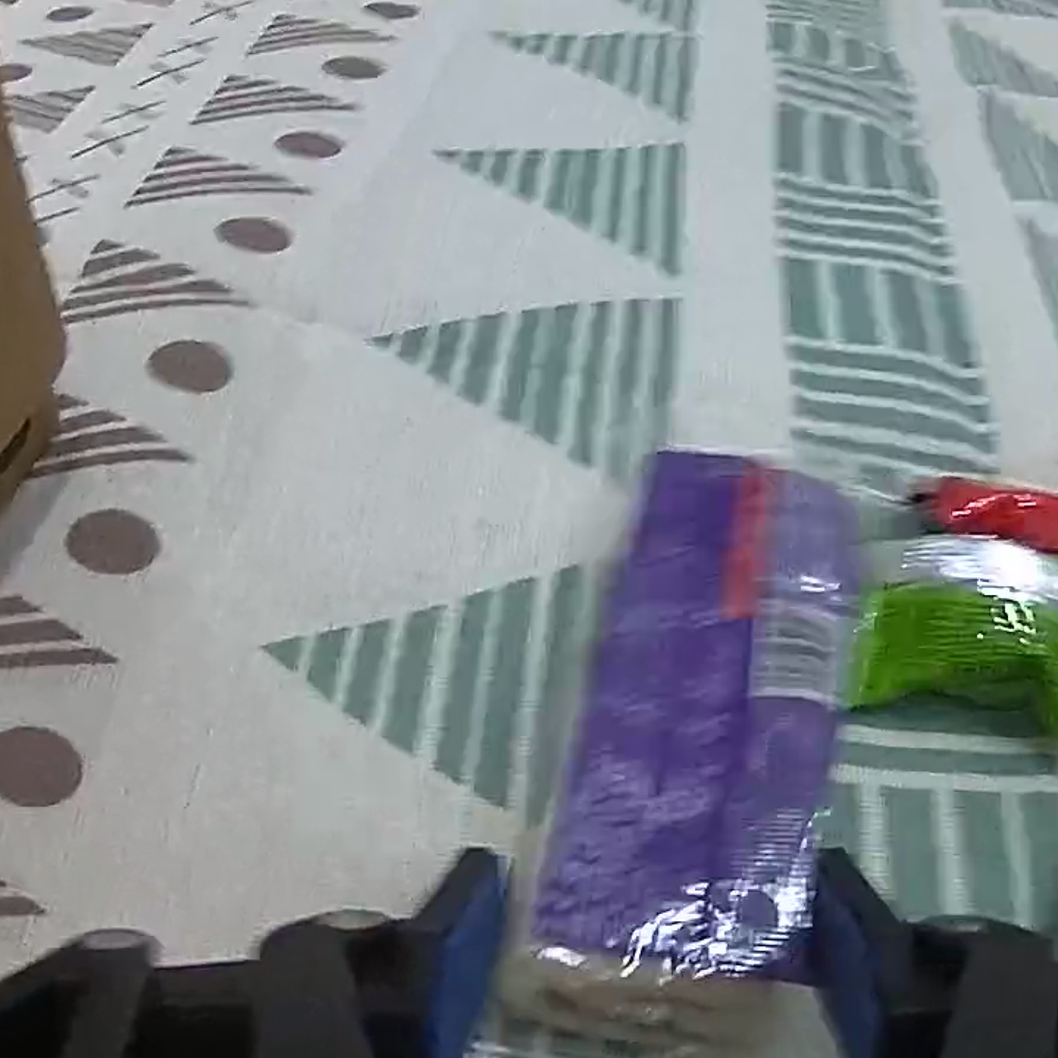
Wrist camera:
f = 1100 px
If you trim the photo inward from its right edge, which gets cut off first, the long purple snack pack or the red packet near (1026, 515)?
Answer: The red packet
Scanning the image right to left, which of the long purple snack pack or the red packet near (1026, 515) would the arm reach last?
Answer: The long purple snack pack
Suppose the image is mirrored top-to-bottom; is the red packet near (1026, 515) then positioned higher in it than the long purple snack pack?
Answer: No
